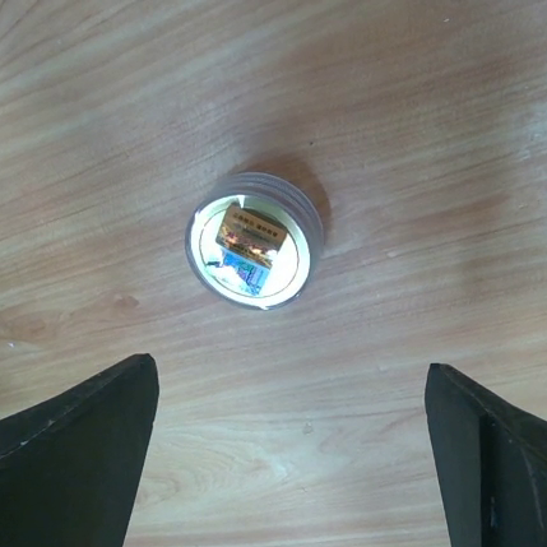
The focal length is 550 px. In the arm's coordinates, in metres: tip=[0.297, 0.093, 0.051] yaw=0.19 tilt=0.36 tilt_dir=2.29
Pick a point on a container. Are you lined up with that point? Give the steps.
Container: pixel (254, 239)
Spot straight below the gripper: (315, 296)
Gap right in the picture ≈ -0.014 m
Gap up in the picture ≈ 0.028 m
Picture right, in the arm's axes = (cos(yaw), sin(yaw)) = (cos(0.19), sin(0.19)) = (0.982, 0.189)
Picture up, in the arm's axes = (-sin(yaw), cos(yaw)) = (-0.189, 0.982)
Move = gap right * picture right + gap up * picture up = -0.014 * (0.982, 0.189) + 0.028 * (-0.189, 0.982) = (-0.019, 0.025) m
Goal = tip + move = (0.297, 0.093) + (-0.019, 0.025) = (0.278, 0.118) m
Distance to move = sqrt((-0.019)^2 + 0.025^2) = 0.031 m
Lined up (within 0.02 m)? 0.031 >= 0.02, so no
